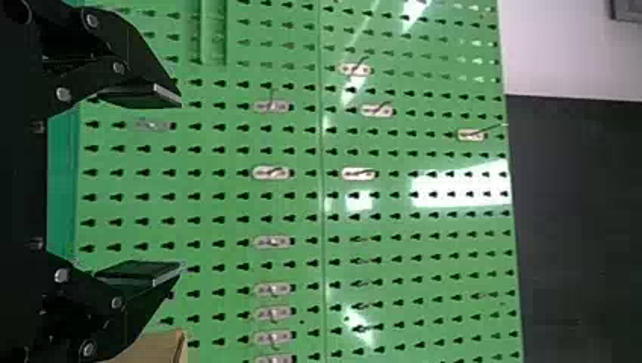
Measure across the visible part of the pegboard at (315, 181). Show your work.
Real size ~ 109.7 cm
Opposite edges: (77, 181), (509, 181)
Size in pixels = 509 - 77 = 432 px
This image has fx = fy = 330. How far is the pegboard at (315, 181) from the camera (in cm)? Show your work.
Depth = focal length * real size / size in pixels = 330 * 109.7 / 432 = 83.8 cm
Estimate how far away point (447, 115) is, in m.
0.910
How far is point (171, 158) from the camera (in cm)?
75.9
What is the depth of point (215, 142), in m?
0.781
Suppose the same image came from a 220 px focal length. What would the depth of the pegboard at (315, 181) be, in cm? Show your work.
Depth = focal length * real size / size in pixels = 220 * 109.7 / 432 = 55.9 cm
